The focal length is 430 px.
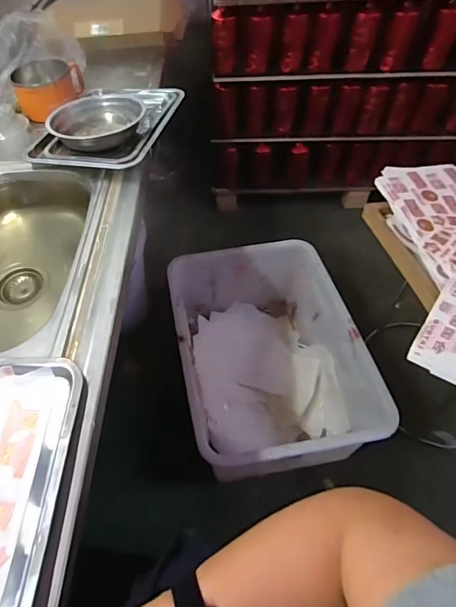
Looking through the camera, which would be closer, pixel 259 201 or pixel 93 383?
pixel 93 383

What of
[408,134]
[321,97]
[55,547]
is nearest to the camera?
[55,547]

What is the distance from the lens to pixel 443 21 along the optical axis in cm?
123.7

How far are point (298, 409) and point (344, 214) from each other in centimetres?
88.9

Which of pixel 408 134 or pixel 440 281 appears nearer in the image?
pixel 440 281

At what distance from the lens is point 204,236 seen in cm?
174.4

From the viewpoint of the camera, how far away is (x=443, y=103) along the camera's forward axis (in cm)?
143.5

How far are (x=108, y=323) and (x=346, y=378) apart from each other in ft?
2.397

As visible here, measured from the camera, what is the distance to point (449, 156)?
64.41 inches

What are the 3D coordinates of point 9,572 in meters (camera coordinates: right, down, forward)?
(-0.211, 0.250, 0.423)

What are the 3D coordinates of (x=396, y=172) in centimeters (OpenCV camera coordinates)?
(42.6, -35.0, 112.0)

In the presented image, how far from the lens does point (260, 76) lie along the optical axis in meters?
1.311

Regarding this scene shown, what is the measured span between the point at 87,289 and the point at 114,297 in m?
0.048

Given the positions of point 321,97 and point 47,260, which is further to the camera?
point 321,97

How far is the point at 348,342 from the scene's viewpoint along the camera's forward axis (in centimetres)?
112.0

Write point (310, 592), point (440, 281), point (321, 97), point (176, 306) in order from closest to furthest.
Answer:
point (310, 592) → point (440, 281) → point (176, 306) → point (321, 97)

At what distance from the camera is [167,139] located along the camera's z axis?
1539mm

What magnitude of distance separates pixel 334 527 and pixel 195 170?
1.437m

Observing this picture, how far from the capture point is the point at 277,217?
177.2 centimetres

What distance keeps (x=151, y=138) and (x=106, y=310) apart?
1.301 ft

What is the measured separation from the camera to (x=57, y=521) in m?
0.439

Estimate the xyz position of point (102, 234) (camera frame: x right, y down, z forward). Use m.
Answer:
(-0.214, -0.121, 0.682)

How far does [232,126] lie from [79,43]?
64.7 cm
